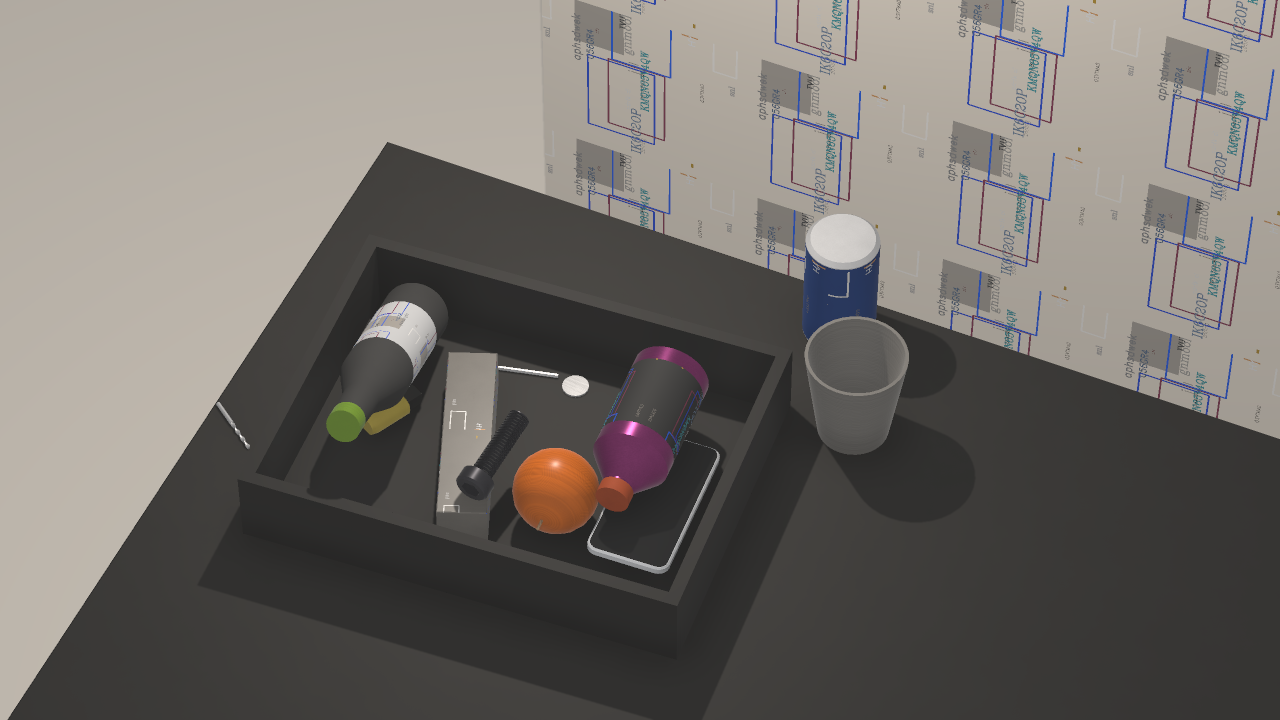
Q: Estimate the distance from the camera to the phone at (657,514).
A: Along the camera's viewing axis, the phone at (657,514) is 4.17 m out.
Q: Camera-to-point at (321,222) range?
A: The camera sees the point at (321,222) at a depth of 5.25 m.
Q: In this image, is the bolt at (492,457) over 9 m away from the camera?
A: no
